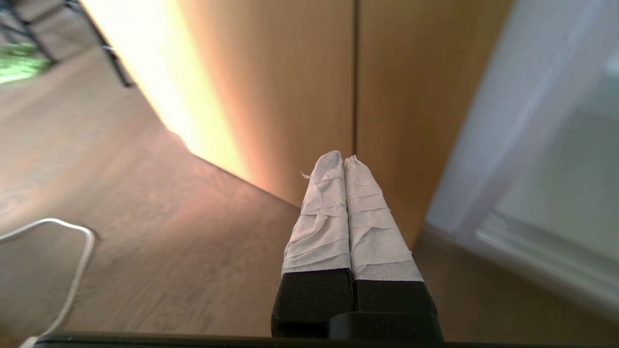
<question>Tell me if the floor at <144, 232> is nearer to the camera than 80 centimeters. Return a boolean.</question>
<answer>False</answer>
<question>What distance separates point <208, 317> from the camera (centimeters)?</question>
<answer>82.5 centimeters.</answer>
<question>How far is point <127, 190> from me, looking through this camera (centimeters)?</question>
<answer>109.0 centimeters.</answer>
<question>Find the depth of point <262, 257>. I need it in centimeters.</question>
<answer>88.3 centimeters.</answer>
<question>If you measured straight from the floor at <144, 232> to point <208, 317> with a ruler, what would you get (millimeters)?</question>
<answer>359 millimeters.</answer>
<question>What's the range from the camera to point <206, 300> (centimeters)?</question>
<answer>85.0 centimeters.</answer>
